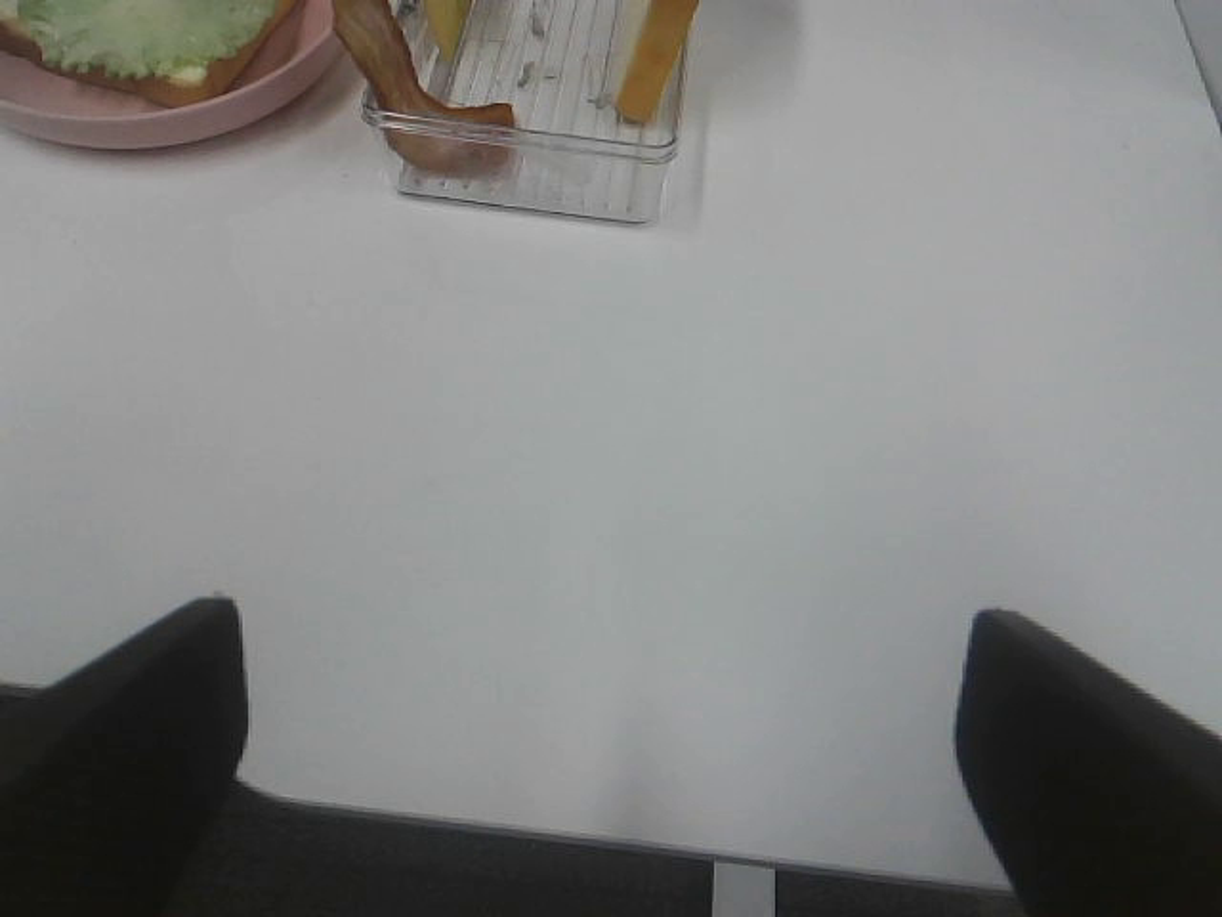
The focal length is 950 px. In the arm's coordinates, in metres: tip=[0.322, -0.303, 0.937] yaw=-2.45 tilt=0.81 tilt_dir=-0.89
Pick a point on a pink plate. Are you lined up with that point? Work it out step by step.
Pink plate: at (48, 106)
Spot straight below the gripper: (584, 797)
Offset right in the picture ≈ -0.245 m
Offset up in the picture ≈ 0.294 m
Picture right, in the arm's axes = (cos(yaw), sin(yaw)) = (cos(-2.45), sin(-2.45)) = (-0.770, -0.638)
Picture up, in the arm's axes = (-sin(yaw), cos(yaw)) = (0.638, -0.770)
Move = offset right × picture right + offset up × picture up = -0.245 × (-0.770, -0.638) + 0.294 × (0.638, -0.770) = (0.376, -0.070) m
New position = tip + move = (0.322, -0.303) + (0.376, -0.070) = (0.698, -0.373) m
Length of the move = √(0.376² + (-0.070)²) = 0.382 m
Lined up (within 0.02 m)? 0.382 ≥ 0.02, so no
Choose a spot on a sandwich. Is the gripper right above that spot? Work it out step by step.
Sandwich: at (176, 52)
Spot straight below the gripper: (584, 797)
Offset right in the picture ≈ -0.184 m
Offset up in the picture ≈ 0.309 m
Picture right, in the arm's axes = (cos(yaw), sin(yaw)) = (cos(-2.45), sin(-2.45)) = (-0.770, -0.638)
Picture up, in the arm's axes = (-sin(yaw), cos(yaw)) = (0.638, -0.770)
Move = offset right × picture right + offset up × picture up = -0.184 × (-0.770, -0.638) + 0.309 × (0.638, -0.770) = (0.339, -0.121) m
New position = tip + move = (0.322, -0.303) + (0.339, -0.121) = (0.661, -0.424) m
Length of the move = √(0.339² + (-0.121)²) = 0.360 m
Lined up (within 0.02 m)? 0.360 ≥ 0.02, so no
